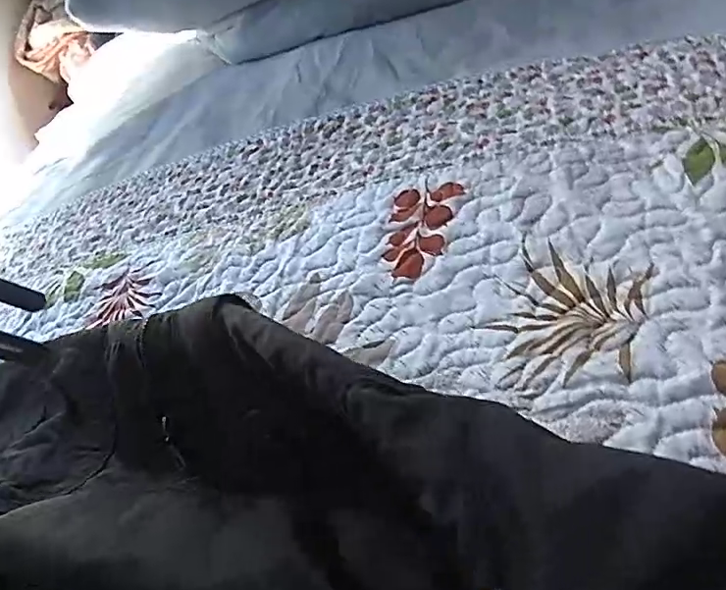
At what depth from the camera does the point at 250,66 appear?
0.896 m

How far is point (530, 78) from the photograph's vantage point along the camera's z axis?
50.5 centimetres

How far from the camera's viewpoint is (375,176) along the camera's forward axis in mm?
492

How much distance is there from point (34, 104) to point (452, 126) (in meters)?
1.835

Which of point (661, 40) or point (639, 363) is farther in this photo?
point (661, 40)

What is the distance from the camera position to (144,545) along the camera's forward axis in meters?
0.223

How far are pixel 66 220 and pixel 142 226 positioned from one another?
0.207m

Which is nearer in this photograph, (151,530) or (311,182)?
(151,530)

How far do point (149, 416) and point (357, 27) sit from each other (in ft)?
2.297

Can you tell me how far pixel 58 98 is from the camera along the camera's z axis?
1.879m

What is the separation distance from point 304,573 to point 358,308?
0.194m

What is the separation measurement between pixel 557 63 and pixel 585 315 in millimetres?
331

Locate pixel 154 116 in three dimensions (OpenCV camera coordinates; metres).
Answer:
(-0.325, -0.307, 0.924)

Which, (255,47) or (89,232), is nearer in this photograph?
(89,232)

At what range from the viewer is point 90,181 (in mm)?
822

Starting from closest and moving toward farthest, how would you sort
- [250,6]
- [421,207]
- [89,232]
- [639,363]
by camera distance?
[639,363] → [421,207] → [89,232] → [250,6]

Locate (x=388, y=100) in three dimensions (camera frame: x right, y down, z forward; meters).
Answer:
(0.031, -0.200, 0.596)

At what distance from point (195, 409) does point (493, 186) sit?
9.75 inches

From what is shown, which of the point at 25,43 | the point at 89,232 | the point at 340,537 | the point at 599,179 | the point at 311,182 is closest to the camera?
the point at 340,537

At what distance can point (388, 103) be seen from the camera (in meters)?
0.590

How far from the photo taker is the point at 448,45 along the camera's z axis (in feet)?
2.141

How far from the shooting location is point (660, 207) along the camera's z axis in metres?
0.308

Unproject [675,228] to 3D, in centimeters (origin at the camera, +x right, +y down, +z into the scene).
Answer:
(16.5, -4.4, 29.0)
